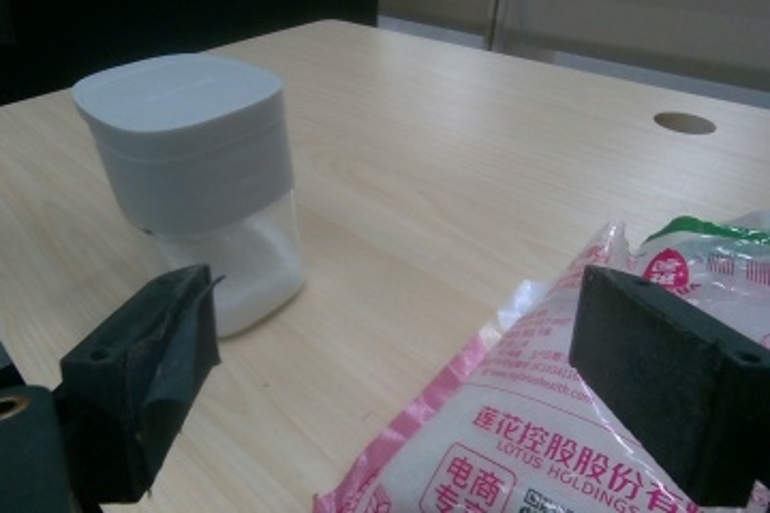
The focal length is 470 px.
Q1. Would a finger opening of 20cm be too small for the container at [182, 112]? Return JSON.
A1. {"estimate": false}

Q2. Is it left or right that the container at [182, 112] needs to move in order to be horizontally centred in the image? Return JSON.
A2. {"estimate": "right"}

